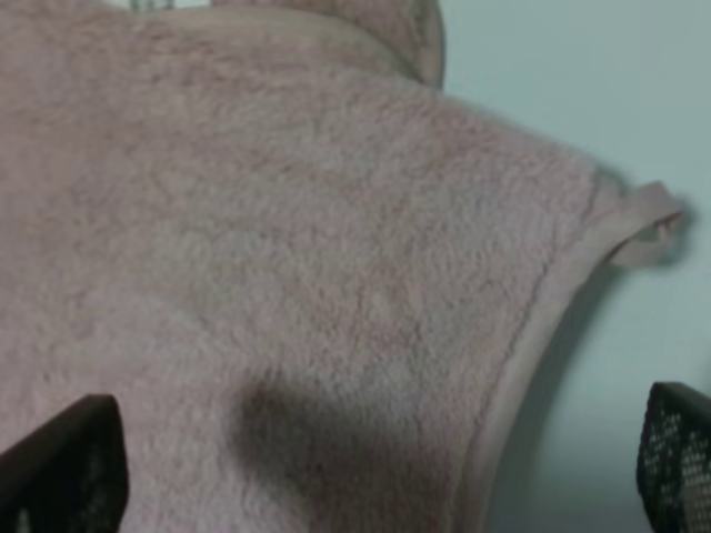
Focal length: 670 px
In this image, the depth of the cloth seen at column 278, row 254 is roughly 15.3 cm.
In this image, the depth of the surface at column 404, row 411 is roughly 14.9 cm.
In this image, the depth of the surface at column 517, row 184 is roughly 14.1 cm.
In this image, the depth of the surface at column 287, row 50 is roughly 15.2 cm.
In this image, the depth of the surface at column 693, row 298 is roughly 16.2 cm.
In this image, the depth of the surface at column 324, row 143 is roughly 15.0 cm.
